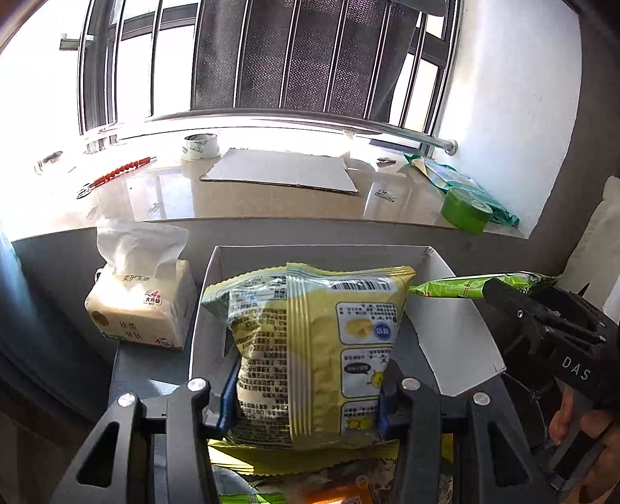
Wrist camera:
How far does the surface at x=438, y=213 lie from the point of view of this shot? 43.5 centimeters.
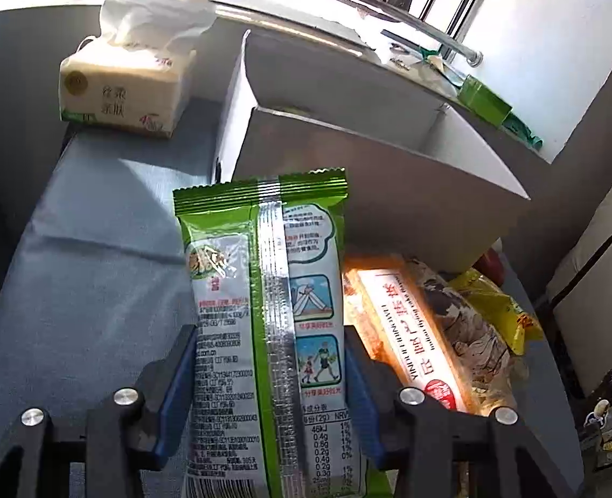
How far does the surface at x=323, y=164 lie from the point of view of this shot? 20.2 centimeters.
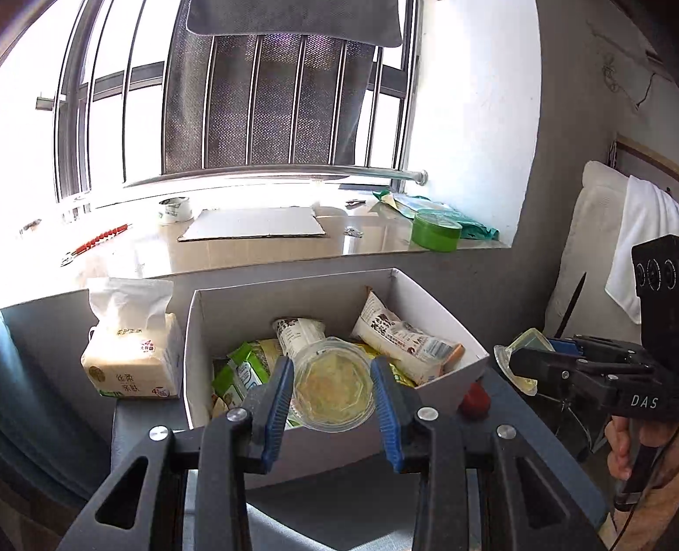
How far does the surface at x=393, y=494 lie from the point of view of this shot? 20.5 centimeters.
